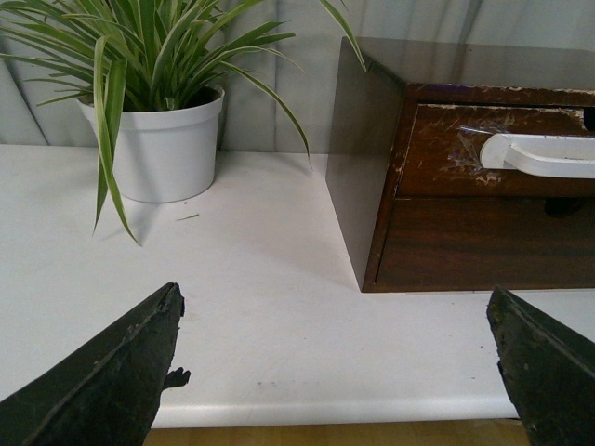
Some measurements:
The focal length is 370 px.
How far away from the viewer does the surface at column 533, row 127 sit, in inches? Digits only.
11.4

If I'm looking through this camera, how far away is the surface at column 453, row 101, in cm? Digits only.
27.2

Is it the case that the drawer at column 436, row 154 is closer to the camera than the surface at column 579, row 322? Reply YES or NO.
YES

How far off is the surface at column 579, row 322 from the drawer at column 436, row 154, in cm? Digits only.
23.6

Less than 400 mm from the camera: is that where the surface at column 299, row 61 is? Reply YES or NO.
NO

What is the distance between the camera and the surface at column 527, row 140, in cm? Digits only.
28.9

